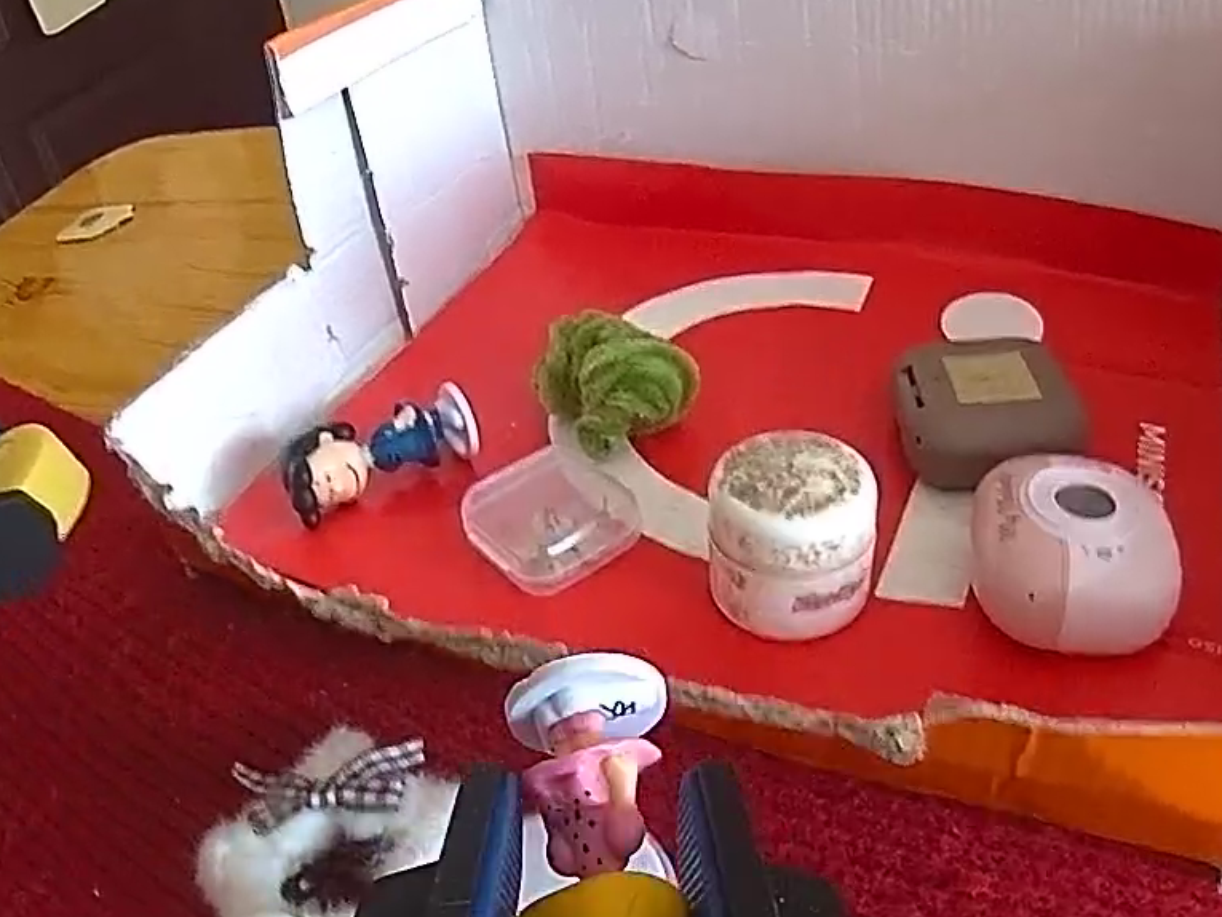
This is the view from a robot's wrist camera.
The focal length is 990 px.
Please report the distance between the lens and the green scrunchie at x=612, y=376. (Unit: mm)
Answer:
246 mm.
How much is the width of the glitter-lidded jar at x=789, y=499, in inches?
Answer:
1.3 in.
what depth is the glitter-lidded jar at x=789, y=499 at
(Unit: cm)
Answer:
19.1 cm.
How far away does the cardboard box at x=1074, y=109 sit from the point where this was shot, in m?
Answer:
0.254 m.
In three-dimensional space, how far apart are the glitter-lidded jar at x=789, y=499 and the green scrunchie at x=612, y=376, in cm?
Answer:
7.3 cm.
